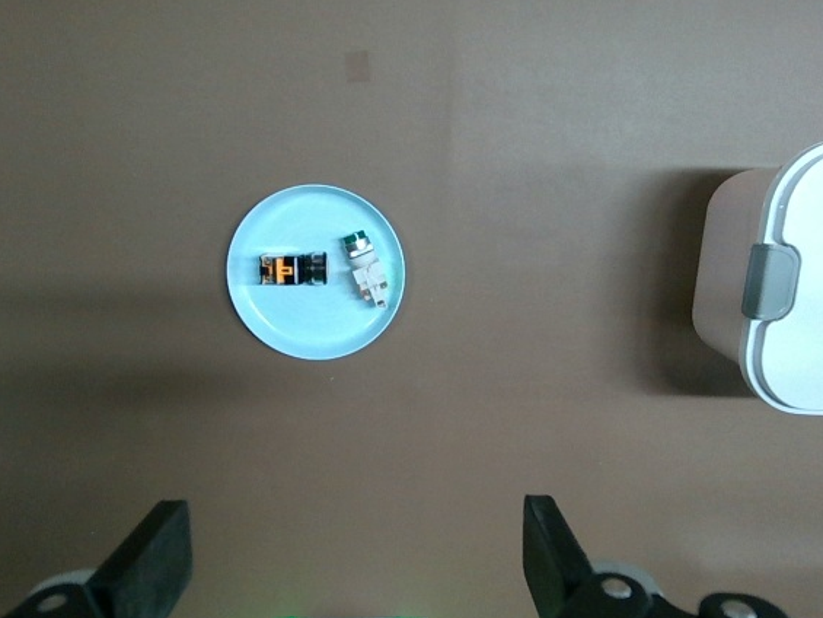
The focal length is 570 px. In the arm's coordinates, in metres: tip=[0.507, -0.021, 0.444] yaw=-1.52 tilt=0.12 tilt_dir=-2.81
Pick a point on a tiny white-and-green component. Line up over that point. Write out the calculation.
Tiny white-and-green component: at (364, 274)
Where the gripper would land: (372, 274)
Error right in the image ≈ -0.008 m
Error up in the image ≈ -0.001 m
Image right, in the arm's axes = (cos(yaw), sin(yaw)) = (cos(-1.52), sin(-1.52)) = (0.051, -0.999)
Image up, in the arm's axes = (-sin(yaw), cos(yaw)) = (0.999, 0.051)
Move = error right × image right + error up × image up = -0.008 × (0.051, -0.999) + (-0.001) × (0.999, 0.051) = (-0.001, 0.008) m
Target = tip + move = (0.507, -0.021) + (-0.001, 0.008) = (0.506, -0.013) m
Length of the move = √((-0.001)² + 0.008²) = 0.008 m
Lined up before the move (within 0.02 m)? 0.008 < 0.02, so yes
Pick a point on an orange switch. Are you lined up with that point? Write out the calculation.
Orange switch: at (293, 271)
Where the gripper would land: (372, 274)
Error right in the image ≈ -0.083 m
Error up in the image ≈ 0.002 m
Image right, in the arm's axes = (cos(yaw), sin(yaw)) = (cos(-1.52), sin(-1.52)) = (0.051, -0.999)
Image up, in the arm's axes = (-sin(yaw), cos(yaw)) = (0.999, 0.051)
Move = error right × image right + error up × image up = -0.083 × (0.051, -0.999) + 0.002 × (0.999, 0.051) = (-0.002, 0.083) m
Target = tip + move = (0.507, -0.021) + (-0.002, 0.083) = (0.505, 0.062) m
Length of the move = √((-0.002)² + 0.083²) = 0.083 m
Lined up (within 0.02 m)? 0.083 ≥ 0.02, so no
